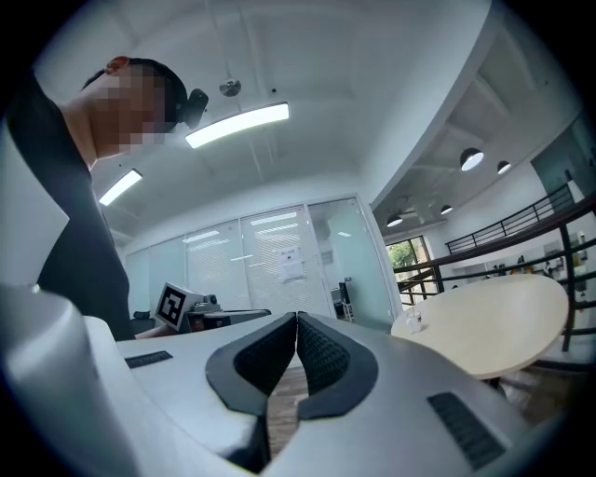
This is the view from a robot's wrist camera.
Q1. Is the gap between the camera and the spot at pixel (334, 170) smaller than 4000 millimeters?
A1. Yes.

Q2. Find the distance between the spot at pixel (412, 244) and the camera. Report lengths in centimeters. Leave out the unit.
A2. 529.1

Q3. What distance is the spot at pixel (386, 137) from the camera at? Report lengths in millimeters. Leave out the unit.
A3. 1376

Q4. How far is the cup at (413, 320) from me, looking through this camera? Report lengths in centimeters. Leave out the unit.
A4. 52.8

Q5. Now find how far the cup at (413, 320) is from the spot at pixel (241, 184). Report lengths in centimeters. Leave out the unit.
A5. 274.5

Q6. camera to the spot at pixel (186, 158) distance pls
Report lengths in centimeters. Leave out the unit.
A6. 190.4

